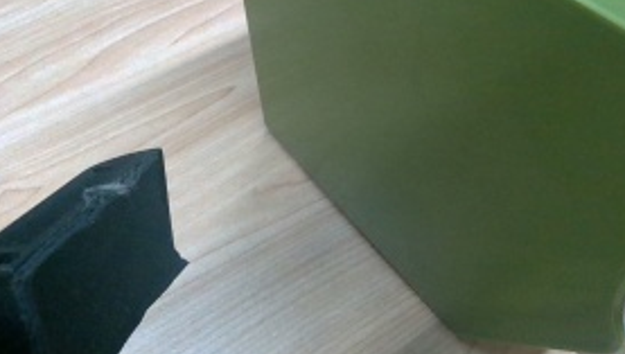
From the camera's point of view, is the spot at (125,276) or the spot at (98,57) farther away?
It would be the spot at (98,57).
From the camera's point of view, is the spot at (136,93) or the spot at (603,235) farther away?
It would be the spot at (136,93).
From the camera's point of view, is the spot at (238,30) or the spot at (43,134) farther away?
It would be the spot at (238,30).
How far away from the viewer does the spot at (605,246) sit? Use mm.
Looks like 85 mm.
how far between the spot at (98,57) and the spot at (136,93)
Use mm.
About 34 mm apart.
